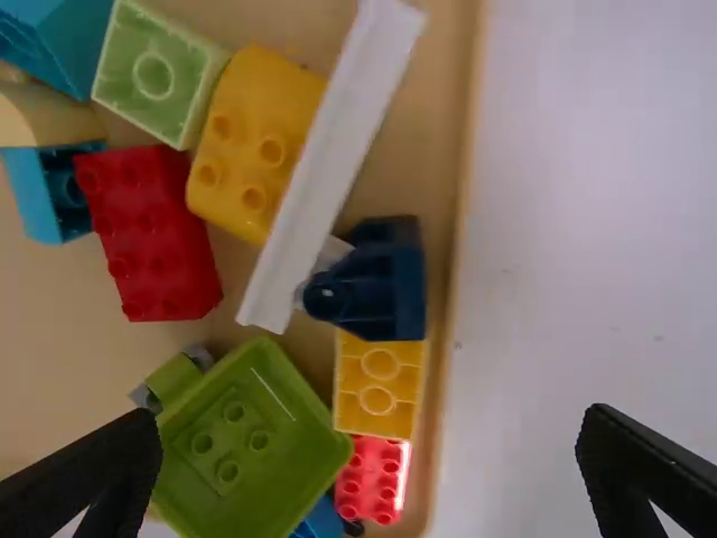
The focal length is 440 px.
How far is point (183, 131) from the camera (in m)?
0.14
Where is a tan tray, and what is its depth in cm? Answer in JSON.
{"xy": [56, 360], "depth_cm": 21.5}
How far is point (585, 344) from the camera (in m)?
0.17
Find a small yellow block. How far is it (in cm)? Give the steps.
Pixel: (380, 387)
Opposite edges: (334, 381), (423, 392)
Span in the image = √((423 − 334)² + (392 − 381)²) = 90 px
Physical span ≈ 3.3 cm
Distance from the camera = focal length × physical span / span in the image = 440 × 3.3 / 90 = 16.1 cm
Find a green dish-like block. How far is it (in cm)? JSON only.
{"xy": [247, 437], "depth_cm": 16.8}
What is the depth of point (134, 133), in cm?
16.1
